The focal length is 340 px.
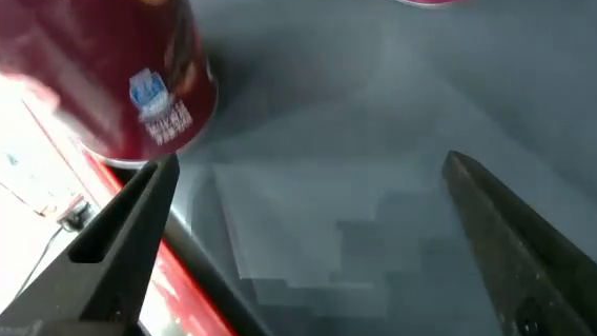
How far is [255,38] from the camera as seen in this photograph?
165 millimetres

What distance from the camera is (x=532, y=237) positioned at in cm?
8.8

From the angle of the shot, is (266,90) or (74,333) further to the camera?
(266,90)

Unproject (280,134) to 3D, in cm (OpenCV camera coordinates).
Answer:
(-0.8, -1.4, 14.7)

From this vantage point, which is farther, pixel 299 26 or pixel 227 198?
pixel 299 26

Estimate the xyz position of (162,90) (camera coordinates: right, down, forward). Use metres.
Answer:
(-0.044, -0.025, 0.111)

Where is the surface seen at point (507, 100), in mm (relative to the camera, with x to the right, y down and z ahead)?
(95, -31, 162)

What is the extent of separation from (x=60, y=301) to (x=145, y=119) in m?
0.067

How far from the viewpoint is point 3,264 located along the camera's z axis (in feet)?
3.171

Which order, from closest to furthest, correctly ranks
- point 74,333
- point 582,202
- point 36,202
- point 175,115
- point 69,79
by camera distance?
1. point 74,333
2. point 69,79
3. point 175,115
4. point 582,202
5. point 36,202

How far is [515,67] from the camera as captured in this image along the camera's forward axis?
169 mm

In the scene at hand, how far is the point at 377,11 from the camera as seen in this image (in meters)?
0.177

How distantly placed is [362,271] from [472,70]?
0.359 ft

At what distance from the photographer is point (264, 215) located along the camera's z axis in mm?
133

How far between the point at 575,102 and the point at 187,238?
0.182 meters

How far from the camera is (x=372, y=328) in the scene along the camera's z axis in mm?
123

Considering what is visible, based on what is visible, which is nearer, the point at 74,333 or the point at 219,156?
the point at 74,333

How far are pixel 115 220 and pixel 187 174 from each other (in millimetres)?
48

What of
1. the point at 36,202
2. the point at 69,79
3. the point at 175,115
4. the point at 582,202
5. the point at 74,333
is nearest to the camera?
the point at 74,333

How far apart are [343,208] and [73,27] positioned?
0.104 metres

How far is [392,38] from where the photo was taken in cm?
17.1

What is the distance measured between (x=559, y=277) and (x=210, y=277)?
0.102 meters

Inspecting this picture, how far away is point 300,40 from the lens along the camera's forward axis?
0.167 m
